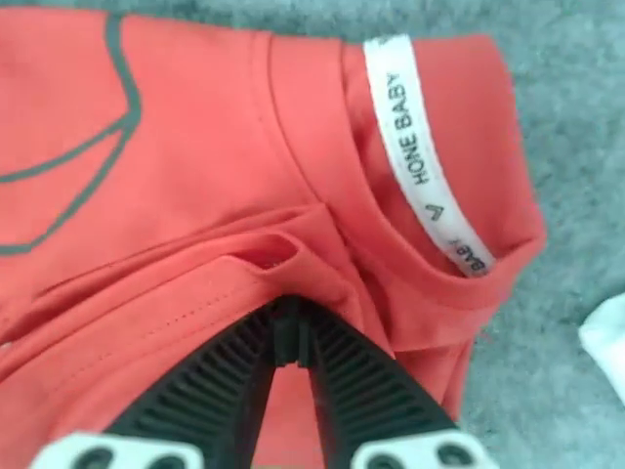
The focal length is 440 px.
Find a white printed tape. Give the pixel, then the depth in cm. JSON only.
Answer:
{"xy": [420, 147], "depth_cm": 11.6}

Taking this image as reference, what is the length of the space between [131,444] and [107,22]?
0.098 metres

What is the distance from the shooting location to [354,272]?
0.419 feet

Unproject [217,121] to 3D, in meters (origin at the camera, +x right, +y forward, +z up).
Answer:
(-0.027, 0.115, 0.030)

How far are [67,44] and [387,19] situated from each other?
82 mm

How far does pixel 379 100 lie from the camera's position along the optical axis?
0.368 ft

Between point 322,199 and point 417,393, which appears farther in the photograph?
point 322,199

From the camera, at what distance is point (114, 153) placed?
118 millimetres

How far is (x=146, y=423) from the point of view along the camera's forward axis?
8.1cm

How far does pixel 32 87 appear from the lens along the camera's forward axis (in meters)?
0.113

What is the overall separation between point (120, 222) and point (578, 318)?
144mm

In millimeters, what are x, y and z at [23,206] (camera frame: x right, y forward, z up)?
(-82, 122, 8)

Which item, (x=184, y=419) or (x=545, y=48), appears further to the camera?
(x=545, y=48)

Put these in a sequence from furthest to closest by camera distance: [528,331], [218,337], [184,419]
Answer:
[528,331], [218,337], [184,419]

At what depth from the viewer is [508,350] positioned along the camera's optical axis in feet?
0.478

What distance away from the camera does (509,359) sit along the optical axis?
0.147 metres

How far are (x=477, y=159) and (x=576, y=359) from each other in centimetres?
8.1

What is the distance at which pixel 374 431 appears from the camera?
8.3cm
